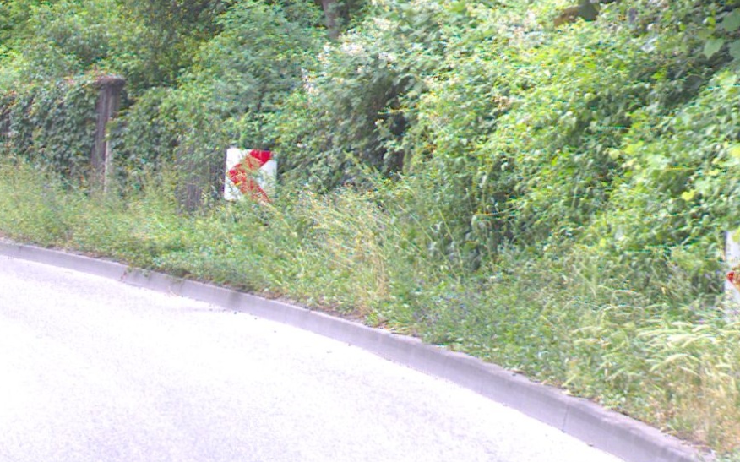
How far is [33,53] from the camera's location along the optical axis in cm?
4006

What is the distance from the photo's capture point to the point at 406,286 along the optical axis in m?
20.8

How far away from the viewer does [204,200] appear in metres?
31.2

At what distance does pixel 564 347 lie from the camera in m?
16.8

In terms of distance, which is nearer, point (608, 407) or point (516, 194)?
point (608, 407)

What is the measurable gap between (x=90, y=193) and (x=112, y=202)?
2.34 meters

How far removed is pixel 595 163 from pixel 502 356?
1.46 metres

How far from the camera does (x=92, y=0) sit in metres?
42.7

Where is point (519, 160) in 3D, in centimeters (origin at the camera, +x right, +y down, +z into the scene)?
(104, -48, 2008)

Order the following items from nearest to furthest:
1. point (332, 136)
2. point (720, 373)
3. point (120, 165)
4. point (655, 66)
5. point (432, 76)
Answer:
point (720, 373)
point (655, 66)
point (432, 76)
point (332, 136)
point (120, 165)

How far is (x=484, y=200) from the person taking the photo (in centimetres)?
2109

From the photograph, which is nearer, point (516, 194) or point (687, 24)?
point (687, 24)

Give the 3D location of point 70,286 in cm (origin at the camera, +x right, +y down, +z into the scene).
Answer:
(-279, 51, 2730)

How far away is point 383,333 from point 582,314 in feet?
12.9

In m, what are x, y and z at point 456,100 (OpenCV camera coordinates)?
(0.66, -0.99, 22.19)

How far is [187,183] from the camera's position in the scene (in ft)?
104

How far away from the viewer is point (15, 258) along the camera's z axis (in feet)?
104

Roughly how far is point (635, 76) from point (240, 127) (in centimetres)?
1100

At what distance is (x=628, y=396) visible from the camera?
48.3ft

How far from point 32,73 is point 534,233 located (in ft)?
64.2

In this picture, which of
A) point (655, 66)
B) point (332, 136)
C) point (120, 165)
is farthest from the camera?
point (120, 165)

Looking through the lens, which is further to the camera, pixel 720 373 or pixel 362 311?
pixel 362 311

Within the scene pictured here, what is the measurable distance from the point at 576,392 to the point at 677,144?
256cm
